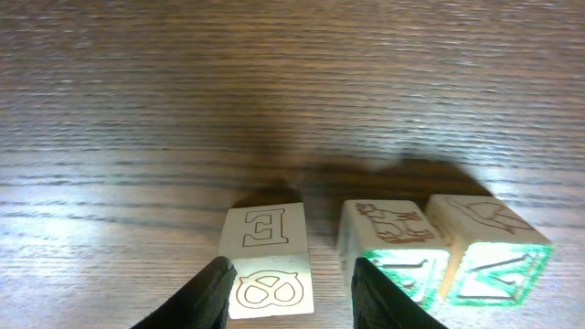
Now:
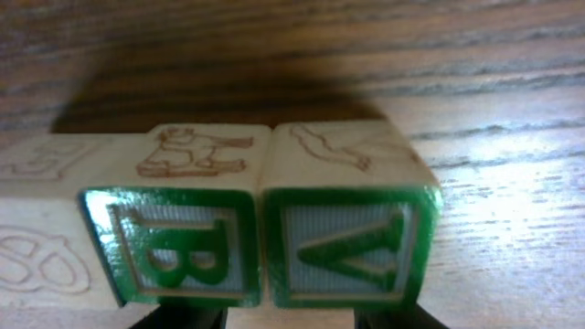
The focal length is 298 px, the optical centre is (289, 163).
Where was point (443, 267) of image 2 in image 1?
hidden
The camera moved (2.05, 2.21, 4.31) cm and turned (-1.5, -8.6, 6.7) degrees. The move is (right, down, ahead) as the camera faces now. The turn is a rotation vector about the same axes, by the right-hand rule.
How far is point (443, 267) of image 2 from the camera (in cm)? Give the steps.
Match in image 1: hidden, so can't triangulate
Estimated depth ≈ 9.7 cm
